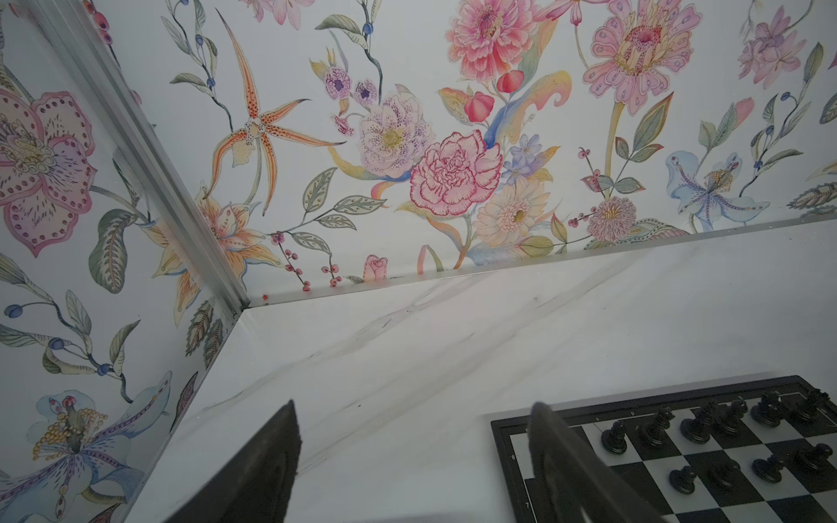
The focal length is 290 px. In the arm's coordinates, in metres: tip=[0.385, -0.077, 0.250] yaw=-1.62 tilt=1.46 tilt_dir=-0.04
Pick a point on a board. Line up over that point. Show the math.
Board: pixel (679, 398)
Spot straight below the gripper: below the picture
Offset right in the picture ≈ 0.247 m
Offset up in the picture ≈ 0.120 m
Picture right, in the arm's axes = (cos(yaw), sin(yaw)) = (cos(-1.62), sin(-1.62)) = (-0.049, -0.999)
Picture up, in the arm's axes = (-sin(yaw), cos(yaw)) = (0.999, -0.049)
Move = offset right × picture right + offset up × picture up = 0.247 × (-0.049, -0.999) + 0.120 × (0.999, -0.049) = (0.108, -0.253) m
Target = tip + move = (0.385, -0.077) + (0.108, -0.253) = (0.493, -0.330) m
Length of the move = √(0.108² + (-0.253)²) = 0.275 m
Lined up already (within 0.02 m)? 0.275 ≥ 0.02, so no
